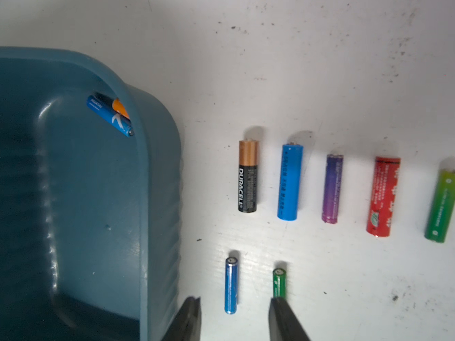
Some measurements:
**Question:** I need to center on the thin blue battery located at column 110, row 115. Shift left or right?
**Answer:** left

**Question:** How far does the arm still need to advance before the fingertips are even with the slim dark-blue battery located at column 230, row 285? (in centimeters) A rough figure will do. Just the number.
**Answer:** 7

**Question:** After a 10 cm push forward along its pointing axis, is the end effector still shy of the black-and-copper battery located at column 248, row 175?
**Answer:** Nope

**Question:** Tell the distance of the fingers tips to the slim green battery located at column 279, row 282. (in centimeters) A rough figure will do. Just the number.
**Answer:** 9

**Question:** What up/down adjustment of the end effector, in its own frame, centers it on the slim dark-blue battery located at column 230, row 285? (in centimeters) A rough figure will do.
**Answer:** 6 down

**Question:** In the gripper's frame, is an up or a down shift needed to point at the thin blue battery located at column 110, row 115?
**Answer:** up

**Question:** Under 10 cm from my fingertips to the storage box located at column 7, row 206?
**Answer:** Nope

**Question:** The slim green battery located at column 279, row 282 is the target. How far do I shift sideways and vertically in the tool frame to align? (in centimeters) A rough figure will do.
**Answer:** 4 right / 5 down

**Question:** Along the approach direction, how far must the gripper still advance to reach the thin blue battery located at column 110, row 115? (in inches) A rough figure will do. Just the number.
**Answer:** 5

